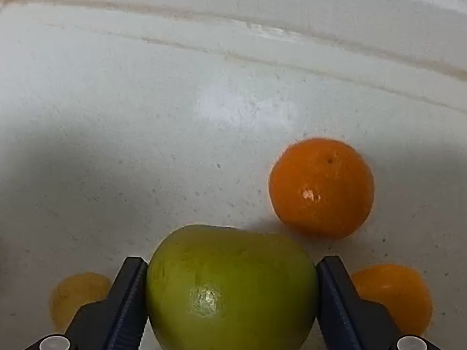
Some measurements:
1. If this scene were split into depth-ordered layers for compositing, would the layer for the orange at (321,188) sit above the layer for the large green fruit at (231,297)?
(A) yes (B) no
(B)
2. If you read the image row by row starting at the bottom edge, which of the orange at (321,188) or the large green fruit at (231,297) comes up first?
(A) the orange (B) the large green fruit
(B)
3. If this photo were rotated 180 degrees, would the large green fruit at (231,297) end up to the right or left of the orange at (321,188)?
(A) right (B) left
(A)
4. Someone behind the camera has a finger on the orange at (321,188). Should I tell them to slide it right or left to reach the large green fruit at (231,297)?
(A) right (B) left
(B)
